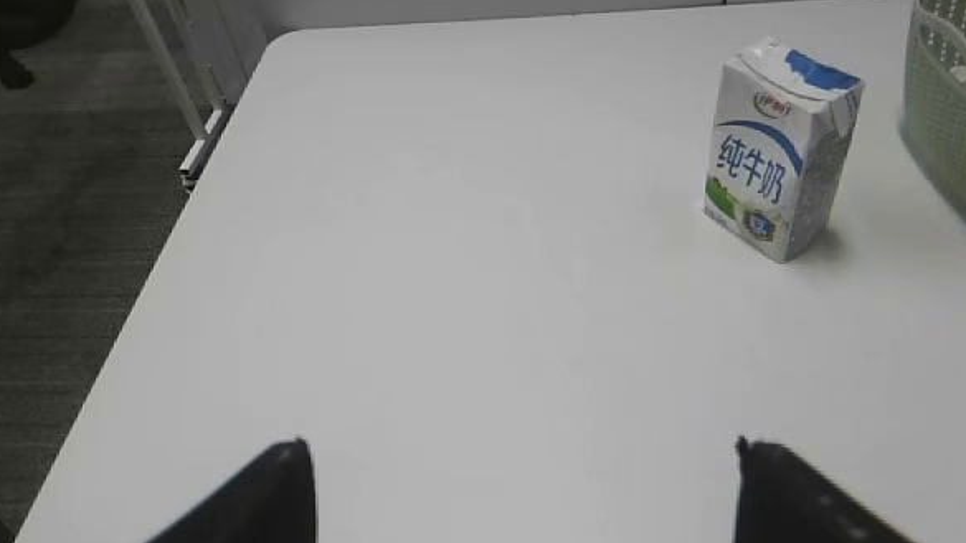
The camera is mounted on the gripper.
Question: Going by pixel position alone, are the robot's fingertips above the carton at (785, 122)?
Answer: No

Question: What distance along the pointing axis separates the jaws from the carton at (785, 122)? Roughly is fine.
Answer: 30 cm

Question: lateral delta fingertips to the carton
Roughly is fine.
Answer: Right by 13 cm

